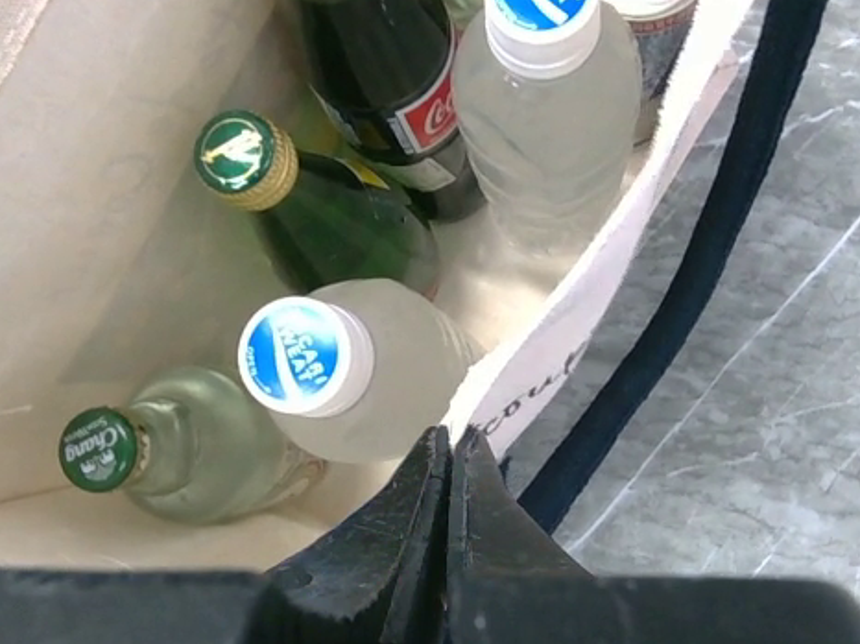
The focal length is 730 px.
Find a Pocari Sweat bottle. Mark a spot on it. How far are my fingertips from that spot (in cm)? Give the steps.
Where the fingertips would meet: at (454, 444), depth ~ 14.9 cm
Pocari Sweat bottle: at (545, 72), depth ~ 19.3 cm
Ahead = object depth - fingertip depth = 19.3 - 14.9 = 4.4 cm
Right of the fingertips ~ 2.3 cm
Down from the fingertips ~ -9.3 cm
Total distance = sqrt(ahead**2 + right**2 + down**2) = sqrt(4.4**2 + 2.3**2 + (-9.3)**2) = 10.5 cm
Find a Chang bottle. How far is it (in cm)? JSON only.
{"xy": [192, 451], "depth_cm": 25.3}
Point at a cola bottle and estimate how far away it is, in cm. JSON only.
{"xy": [373, 19], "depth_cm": 21.6}
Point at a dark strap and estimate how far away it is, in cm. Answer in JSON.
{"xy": [573, 460], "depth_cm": 37.3}
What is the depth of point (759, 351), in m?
0.370
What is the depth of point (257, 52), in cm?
25.2
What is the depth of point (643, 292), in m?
0.380
